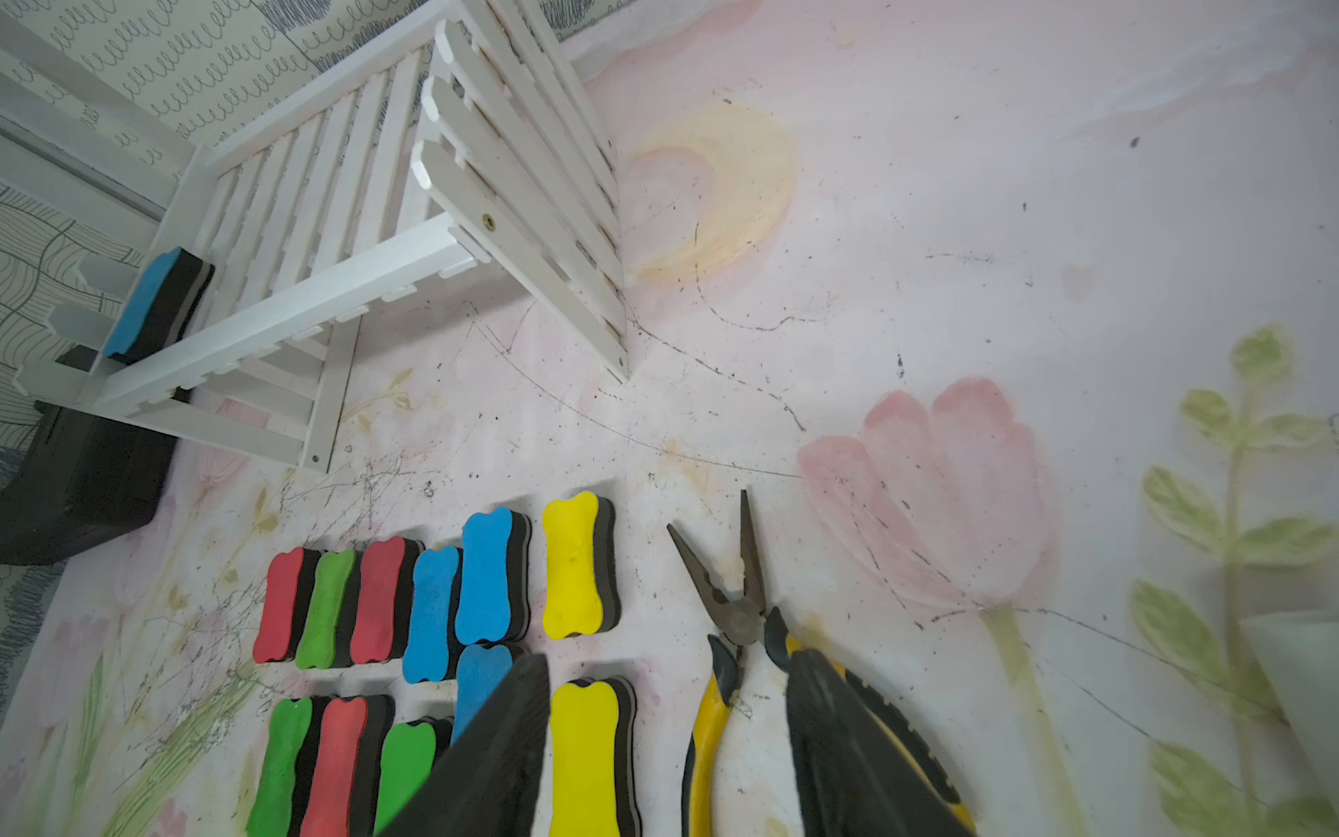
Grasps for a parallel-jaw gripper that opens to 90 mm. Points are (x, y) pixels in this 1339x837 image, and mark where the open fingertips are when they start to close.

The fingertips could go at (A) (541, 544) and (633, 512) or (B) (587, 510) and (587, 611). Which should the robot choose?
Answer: A

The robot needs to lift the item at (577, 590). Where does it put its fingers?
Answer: [[572, 656], [575, 489]]

